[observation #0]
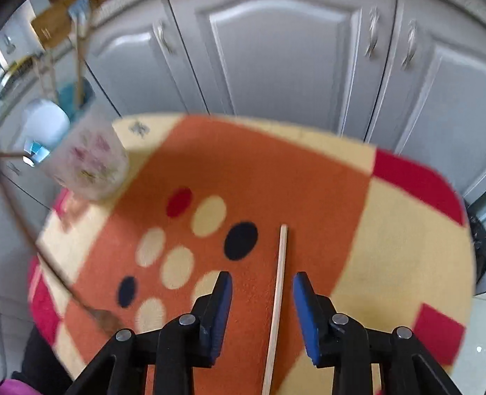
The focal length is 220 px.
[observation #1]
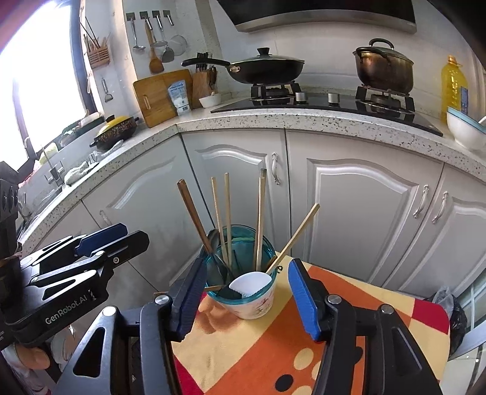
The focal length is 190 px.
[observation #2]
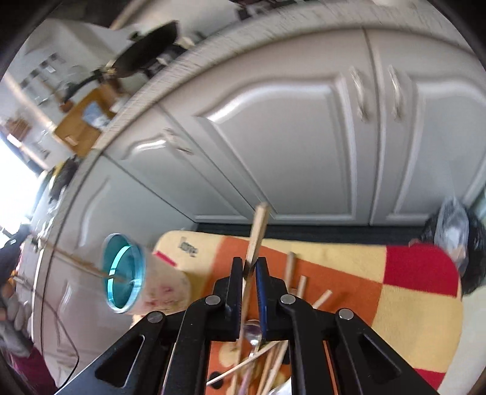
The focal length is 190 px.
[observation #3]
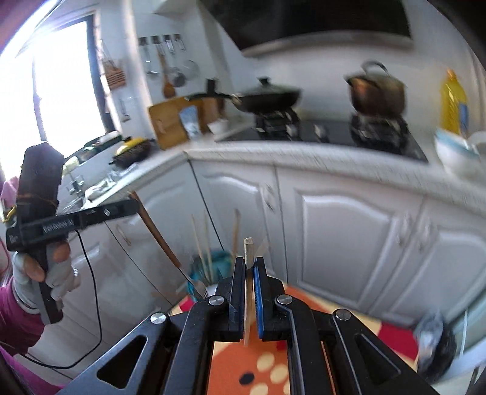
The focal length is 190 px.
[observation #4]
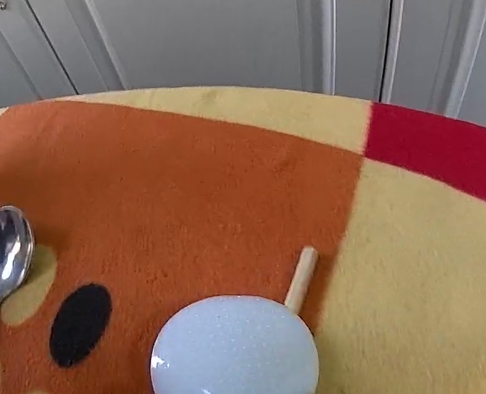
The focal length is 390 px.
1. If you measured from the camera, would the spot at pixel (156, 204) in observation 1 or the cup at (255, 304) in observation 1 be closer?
The cup at (255, 304) in observation 1.
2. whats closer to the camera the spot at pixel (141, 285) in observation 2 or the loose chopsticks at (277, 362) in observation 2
The loose chopsticks at (277, 362) in observation 2.
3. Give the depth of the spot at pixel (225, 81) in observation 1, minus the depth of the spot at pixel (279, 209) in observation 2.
25.8 cm.
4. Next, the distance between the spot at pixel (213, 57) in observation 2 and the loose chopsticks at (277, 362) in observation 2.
Approximately 44.5 cm.
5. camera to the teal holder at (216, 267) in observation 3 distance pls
Approximately 39.1 cm.
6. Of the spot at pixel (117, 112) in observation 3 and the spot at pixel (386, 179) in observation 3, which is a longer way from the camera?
The spot at pixel (117, 112) in observation 3.
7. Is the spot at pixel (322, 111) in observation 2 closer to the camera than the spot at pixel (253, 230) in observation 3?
Yep.
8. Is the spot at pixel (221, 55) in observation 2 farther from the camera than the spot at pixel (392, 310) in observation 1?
Yep.
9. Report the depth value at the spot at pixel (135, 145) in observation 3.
Approximately 84.2 cm.
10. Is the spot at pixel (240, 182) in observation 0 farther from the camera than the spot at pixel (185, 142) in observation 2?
Nope.
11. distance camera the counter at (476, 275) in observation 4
Approximately 13.3 cm.
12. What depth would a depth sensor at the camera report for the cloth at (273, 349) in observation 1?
Approximately 25.9 cm.
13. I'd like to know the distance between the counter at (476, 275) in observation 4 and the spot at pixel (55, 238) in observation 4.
Approximately 18.8 cm.
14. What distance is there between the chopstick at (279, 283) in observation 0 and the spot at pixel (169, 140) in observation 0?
Approximately 22.8 cm.
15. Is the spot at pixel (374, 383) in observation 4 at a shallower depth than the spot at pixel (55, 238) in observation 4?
Yep.
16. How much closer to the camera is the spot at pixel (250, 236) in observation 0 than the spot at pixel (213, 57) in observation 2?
3.5 cm.
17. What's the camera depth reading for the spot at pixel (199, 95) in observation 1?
Approximately 86.3 cm.
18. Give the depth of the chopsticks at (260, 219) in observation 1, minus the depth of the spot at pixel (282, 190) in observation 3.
-30.6 cm.
